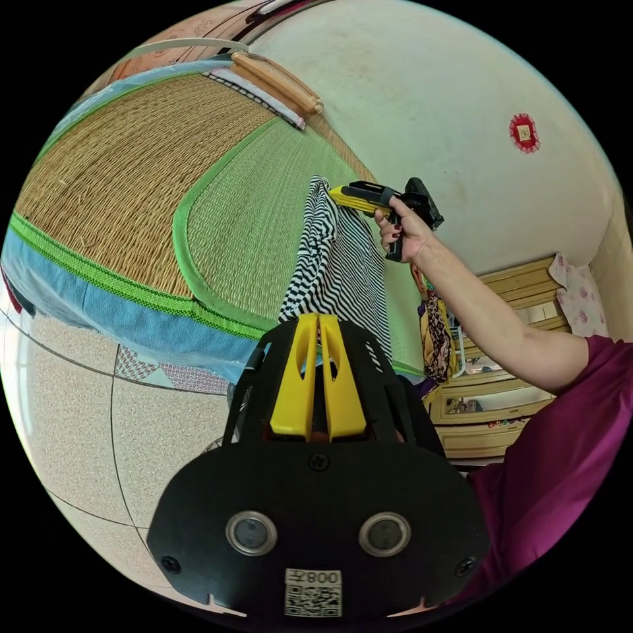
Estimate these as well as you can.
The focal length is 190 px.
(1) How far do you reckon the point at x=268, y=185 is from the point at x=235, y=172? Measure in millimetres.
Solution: 69mm
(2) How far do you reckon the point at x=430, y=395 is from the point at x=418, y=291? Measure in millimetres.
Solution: 732mm
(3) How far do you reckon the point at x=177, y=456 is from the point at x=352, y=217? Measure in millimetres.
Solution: 1092mm
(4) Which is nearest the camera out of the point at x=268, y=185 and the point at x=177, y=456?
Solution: the point at x=268, y=185
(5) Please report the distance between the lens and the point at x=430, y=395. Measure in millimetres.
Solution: 1048mm
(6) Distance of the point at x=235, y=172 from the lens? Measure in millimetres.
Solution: 226mm
